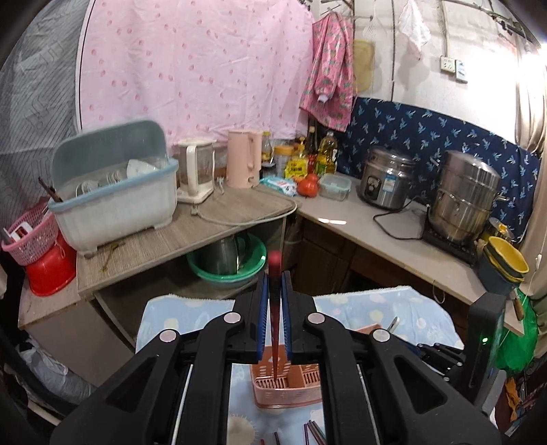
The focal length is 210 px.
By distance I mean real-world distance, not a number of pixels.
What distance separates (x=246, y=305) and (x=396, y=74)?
4.521 feet

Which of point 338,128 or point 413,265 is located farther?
point 338,128

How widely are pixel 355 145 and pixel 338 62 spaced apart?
20.33 inches

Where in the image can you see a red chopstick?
(274, 274)

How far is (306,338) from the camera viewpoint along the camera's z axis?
7.0 cm

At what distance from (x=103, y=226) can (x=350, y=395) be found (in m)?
0.600

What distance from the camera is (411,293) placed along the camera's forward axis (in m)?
0.467

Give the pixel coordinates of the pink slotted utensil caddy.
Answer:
(301, 387)

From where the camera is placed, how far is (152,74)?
0.500 metres

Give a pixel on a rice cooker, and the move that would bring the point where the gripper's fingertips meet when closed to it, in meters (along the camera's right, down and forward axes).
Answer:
[386, 178], offset (0.481, -0.222, 0.664)

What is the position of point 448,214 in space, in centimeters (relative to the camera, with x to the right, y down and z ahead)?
(63.8, -3.1, 57.6)

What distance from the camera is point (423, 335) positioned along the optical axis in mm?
335

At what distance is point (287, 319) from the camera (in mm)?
82

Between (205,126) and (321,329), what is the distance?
35.00 inches

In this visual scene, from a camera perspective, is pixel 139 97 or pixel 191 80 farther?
pixel 191 80

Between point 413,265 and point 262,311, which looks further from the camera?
point 413,265

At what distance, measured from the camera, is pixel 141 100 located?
0.530m

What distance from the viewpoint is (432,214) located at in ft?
2.199

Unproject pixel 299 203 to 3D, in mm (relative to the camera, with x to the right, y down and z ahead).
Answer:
(97, -75, 809)

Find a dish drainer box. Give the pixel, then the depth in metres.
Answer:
(113,192), 0.398 metres

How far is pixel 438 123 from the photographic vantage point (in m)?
0.719
